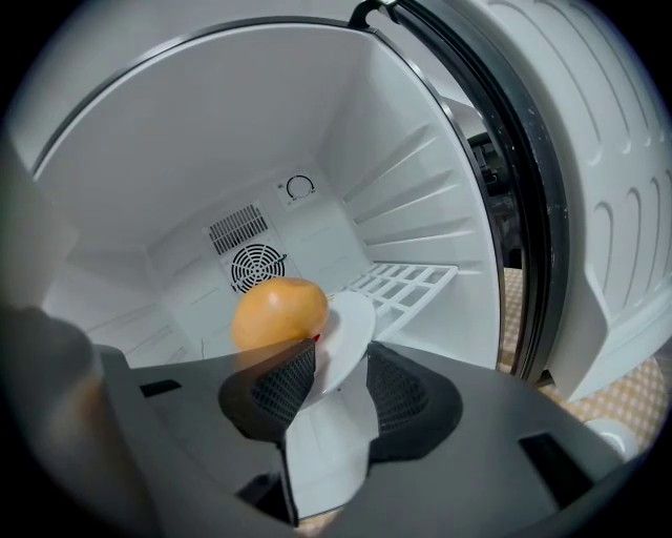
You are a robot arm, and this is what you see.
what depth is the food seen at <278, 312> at 0.109 m
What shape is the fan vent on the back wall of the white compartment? Round, with curved slots
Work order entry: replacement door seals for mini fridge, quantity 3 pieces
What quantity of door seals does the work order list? The work order lists 3 pieces.
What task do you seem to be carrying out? I seem to be putting a plate with a rounded orange item into a small fridge, or taking it out.
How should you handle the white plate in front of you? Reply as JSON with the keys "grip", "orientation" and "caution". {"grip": "hold the rim firmly but gently", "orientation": "keep it level", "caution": "move slowly so that nothing slides off"}
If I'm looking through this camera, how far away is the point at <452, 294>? 0.160 m
